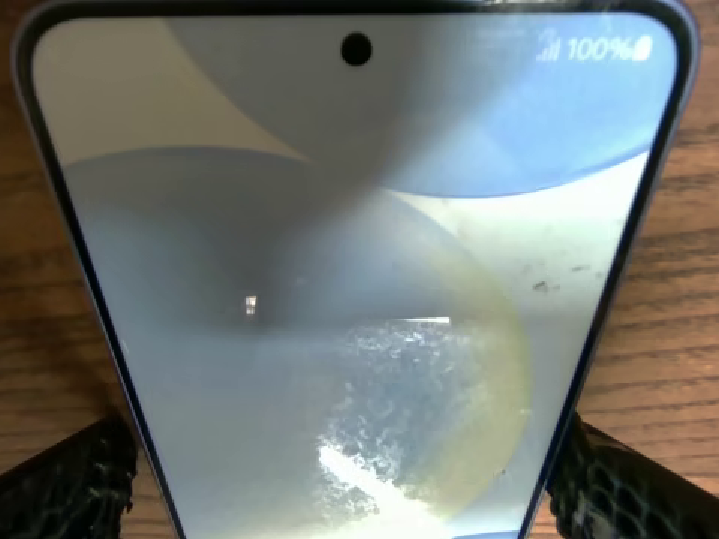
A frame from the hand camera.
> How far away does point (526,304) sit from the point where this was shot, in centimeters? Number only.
7.4
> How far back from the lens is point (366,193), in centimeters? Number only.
6.2
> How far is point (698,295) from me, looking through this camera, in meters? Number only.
0.085
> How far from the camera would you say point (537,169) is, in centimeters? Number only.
6.2
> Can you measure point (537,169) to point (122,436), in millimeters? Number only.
87
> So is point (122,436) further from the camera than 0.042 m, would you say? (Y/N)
Y
